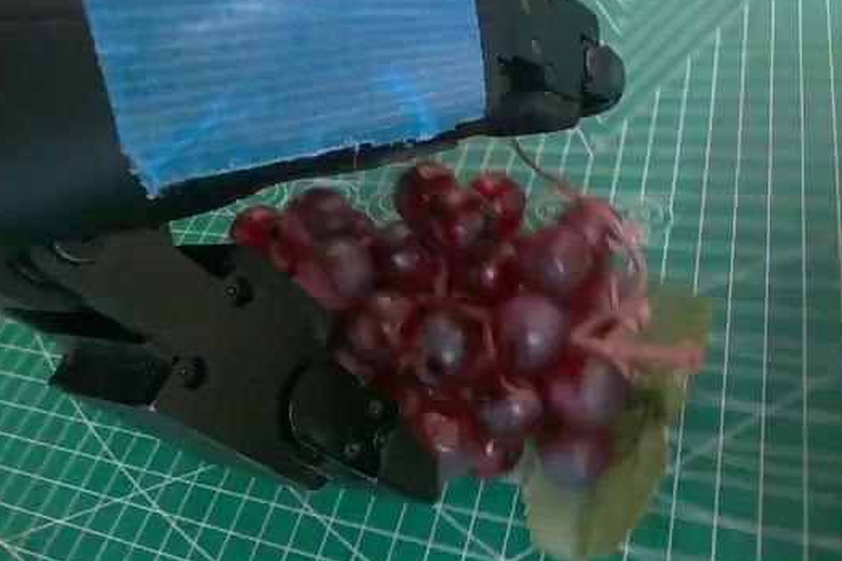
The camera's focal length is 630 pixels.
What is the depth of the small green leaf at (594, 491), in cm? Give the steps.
Real size ≈ 3.8 cm
Endpoints: (529, 524), (667, 455)
Apparent size = √((667 − 529)² + (524 − 455)²) = 154 px
Depth = focal length × real size ÷ apparent size = 630 × 3.8 ÷ 154 = 15.5 cm
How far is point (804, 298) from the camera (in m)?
0.177
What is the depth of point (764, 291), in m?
0.181
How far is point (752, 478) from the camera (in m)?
0.151
